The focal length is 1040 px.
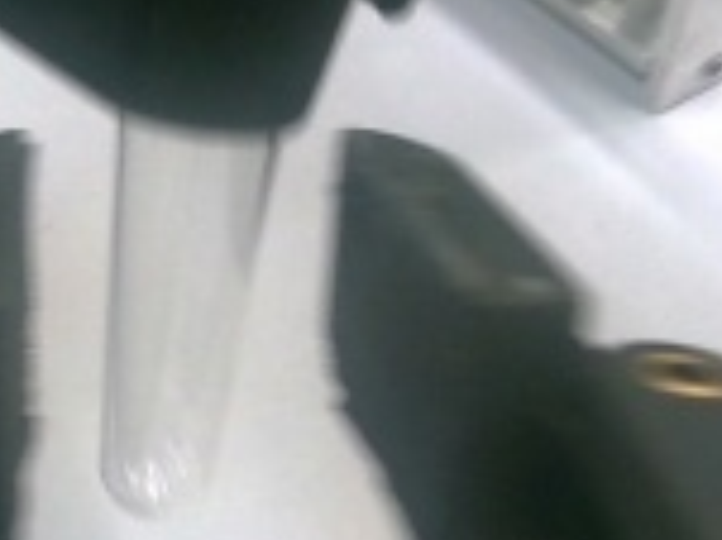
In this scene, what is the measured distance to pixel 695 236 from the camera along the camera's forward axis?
26.5 centimetres

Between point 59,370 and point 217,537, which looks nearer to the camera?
point 217,537

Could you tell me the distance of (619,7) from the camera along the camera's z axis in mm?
284

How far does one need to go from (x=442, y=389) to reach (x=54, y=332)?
183mm

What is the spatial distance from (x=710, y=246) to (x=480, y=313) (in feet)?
0.649

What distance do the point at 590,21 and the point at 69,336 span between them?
162mm

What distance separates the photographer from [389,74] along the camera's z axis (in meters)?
0.300

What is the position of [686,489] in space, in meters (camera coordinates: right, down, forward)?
(0.018, 0.013, 0.068)

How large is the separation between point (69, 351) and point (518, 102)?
0.136m

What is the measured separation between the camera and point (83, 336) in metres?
0.246

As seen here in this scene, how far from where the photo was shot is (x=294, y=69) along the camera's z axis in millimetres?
69

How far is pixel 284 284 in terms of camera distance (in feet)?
0.839

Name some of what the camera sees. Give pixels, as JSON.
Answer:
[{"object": "tube", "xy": [184, 341]}]

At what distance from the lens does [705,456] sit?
7.1 centimetres

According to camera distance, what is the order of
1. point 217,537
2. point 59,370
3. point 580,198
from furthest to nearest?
point 580,198
point 59,370
point 217,537

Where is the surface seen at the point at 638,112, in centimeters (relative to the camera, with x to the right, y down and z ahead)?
(6.9, -4.1, 29.0)

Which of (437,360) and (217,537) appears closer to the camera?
(437,360)

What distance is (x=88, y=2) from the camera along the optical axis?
2.52 inches
